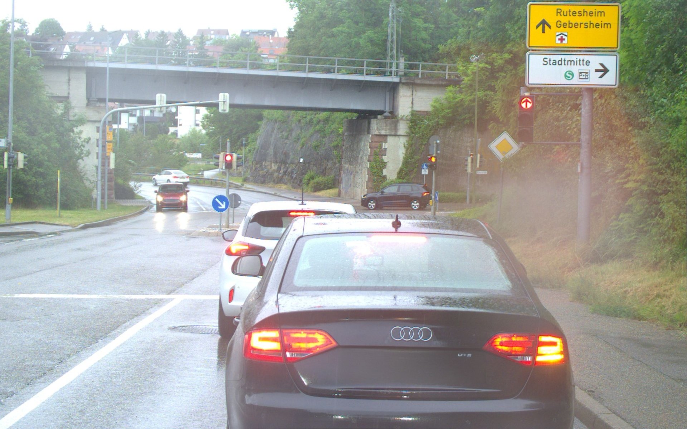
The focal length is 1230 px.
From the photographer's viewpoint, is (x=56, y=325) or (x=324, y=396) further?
(x=56, y=325)

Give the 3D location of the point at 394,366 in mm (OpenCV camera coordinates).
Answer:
(242, 703, 5547)

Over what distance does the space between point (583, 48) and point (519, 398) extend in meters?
16.3

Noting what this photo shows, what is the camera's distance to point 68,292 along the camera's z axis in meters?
18.5

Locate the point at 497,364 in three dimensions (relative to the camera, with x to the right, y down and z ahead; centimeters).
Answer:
(71, 70, 555)

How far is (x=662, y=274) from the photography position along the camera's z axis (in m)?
18.2

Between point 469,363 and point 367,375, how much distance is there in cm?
46

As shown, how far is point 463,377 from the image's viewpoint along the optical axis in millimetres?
5595

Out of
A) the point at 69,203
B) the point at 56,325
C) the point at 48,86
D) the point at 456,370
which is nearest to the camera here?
the point at 456,370

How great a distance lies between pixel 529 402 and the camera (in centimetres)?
556

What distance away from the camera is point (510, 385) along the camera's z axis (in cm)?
557

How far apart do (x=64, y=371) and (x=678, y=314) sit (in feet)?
24.9

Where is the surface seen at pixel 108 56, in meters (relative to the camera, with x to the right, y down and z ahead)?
(-14.45, -9.50, 76.29)

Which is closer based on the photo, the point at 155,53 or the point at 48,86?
the point at 48,86

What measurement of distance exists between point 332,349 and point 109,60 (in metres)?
72.7

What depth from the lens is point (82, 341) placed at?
12278 millimetres

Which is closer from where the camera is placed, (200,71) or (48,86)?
(48,86)

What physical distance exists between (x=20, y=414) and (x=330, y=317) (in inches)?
136

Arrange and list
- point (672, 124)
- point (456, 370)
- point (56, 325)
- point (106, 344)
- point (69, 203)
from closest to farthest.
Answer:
point (456, 370) → point (106, 344) → point (56, 325) → point (672, 124) → point (69, 203)

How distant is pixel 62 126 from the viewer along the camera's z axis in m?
66.3

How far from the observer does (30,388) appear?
9.42m

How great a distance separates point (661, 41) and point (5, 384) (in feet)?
59.6

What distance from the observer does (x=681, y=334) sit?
13689 mm
